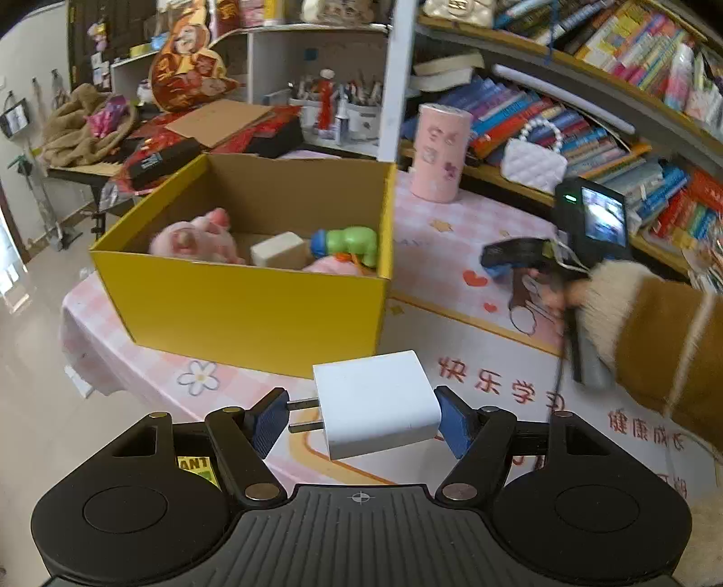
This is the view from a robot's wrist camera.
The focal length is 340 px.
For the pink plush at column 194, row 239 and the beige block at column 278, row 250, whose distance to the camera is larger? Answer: The beige block.
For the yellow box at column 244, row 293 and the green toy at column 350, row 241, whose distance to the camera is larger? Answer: The green toy.
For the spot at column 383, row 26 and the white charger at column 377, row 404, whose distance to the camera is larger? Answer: The spot at column 383, row 26.
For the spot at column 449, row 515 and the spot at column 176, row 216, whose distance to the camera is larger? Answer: The spot at column 176, row 216.
